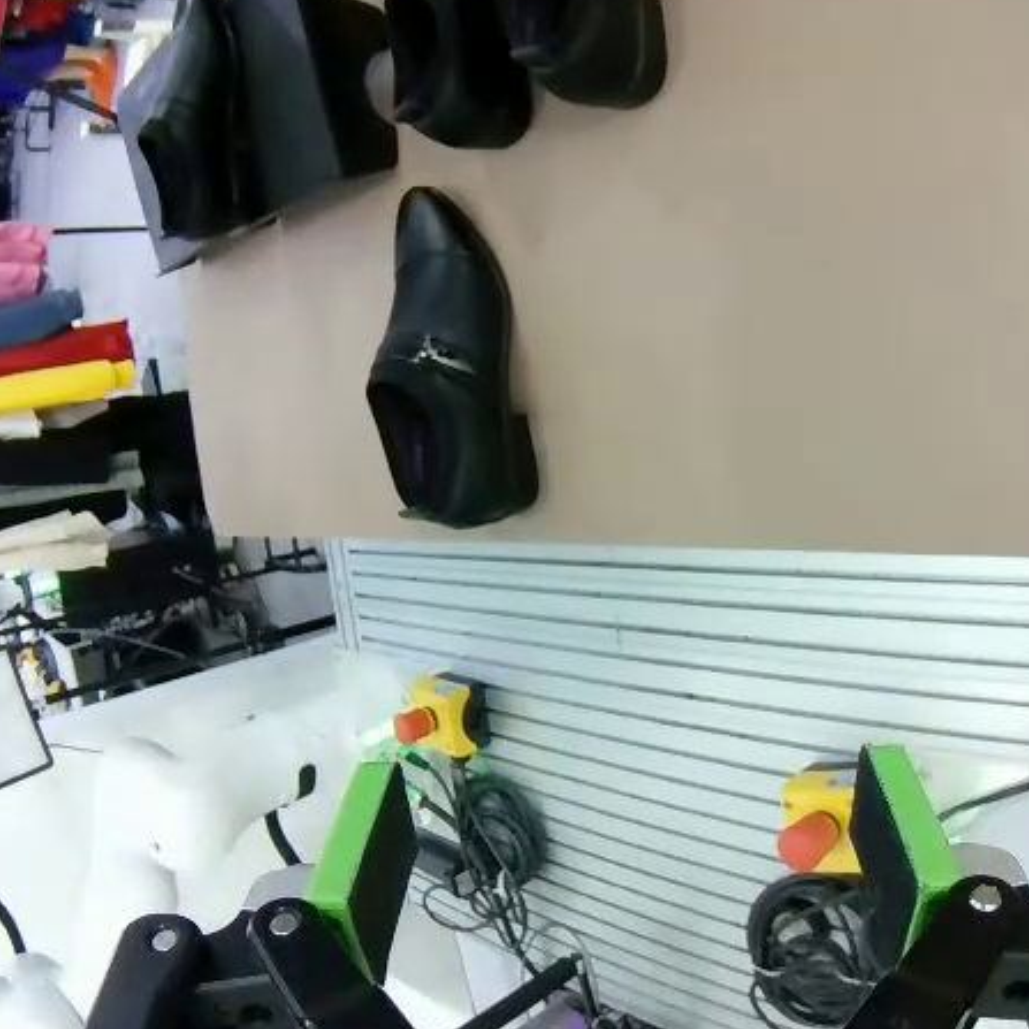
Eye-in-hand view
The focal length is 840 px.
Not the length, the width: how wide is the lone shoe at pixel (447, 357)? Answer in a sentence.
I'd put it at 0.105 m.
Say the depth of the lone shoe at pixel (447, 357). Tell me briefly.
0.576 m from the camera.
